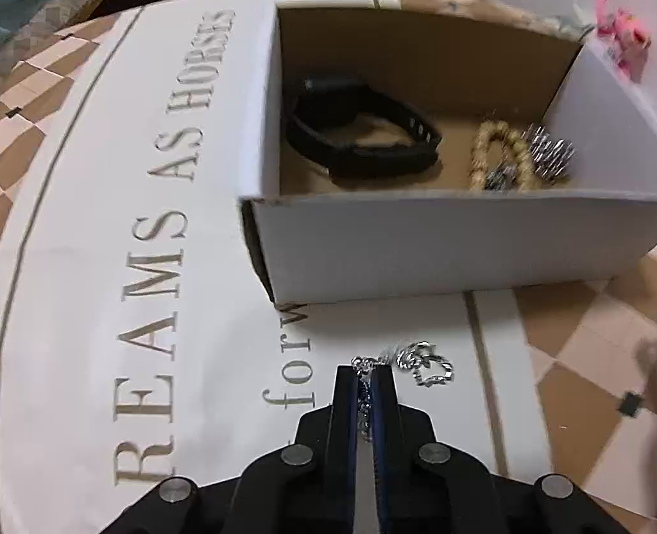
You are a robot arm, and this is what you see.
From the camera, the spot at (112, 85) is more distant than the spot at (213, 364) by 9 centimeters.
Between the spot at (639, 525) and the spot at (602, 342), the distance is 10 centimeters.
The estimated distance from the spot at (423, 124) to the spot at (112, 85) is 22 centimeters.
Along the camera's viewing axis, the spot at (423, 124) is 19 centimeters out.
Of the spot at (639, 525) and the spot at (92, 178), the one in front from the camera's view is the spot at (639, 525).
The spot at (602, 342) has a depth from the camera of 15 centimeters.
The spot at (269, 85) lies at roughly 13 centimeters from the camera.
